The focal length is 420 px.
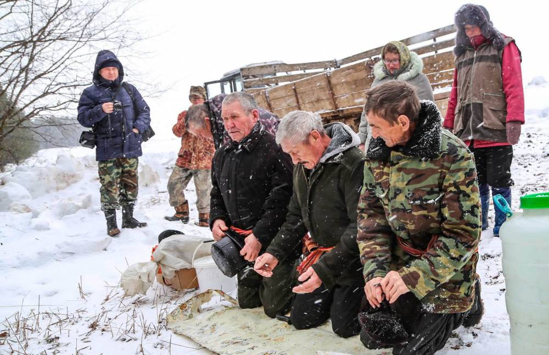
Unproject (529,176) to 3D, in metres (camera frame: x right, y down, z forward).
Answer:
(3.27, -0.01, 5.37)

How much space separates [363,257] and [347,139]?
0.78 meters

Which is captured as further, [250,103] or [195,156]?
[195,156]

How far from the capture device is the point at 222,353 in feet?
8.01

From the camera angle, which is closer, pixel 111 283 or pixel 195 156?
pixel 111 283

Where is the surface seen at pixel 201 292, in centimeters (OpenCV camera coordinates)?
(-60, 95, 346)

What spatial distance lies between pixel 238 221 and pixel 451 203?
5.88ft

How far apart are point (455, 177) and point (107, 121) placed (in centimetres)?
442

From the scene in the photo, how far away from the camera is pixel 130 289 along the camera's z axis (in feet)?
11.4

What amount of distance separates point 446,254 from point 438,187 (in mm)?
303

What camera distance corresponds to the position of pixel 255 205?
321cm

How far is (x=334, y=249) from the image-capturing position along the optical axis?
2391 mm

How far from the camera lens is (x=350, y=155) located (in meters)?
2.53

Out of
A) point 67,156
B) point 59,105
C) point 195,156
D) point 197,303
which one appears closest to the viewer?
point 197,303

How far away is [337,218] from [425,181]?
0.77m

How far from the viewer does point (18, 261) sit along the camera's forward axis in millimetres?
4523

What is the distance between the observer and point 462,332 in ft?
7.16

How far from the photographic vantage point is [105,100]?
5211 millimetres

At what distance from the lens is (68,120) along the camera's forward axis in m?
8.52

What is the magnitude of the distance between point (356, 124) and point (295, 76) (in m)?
5.30

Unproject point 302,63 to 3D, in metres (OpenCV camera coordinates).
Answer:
(0.90, -3.62, 13.32)

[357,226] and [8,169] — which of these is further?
[8,169]

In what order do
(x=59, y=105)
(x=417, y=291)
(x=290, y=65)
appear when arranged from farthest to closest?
(x=290, y=65) → (x=59, y=105) → (x=417, y=291)
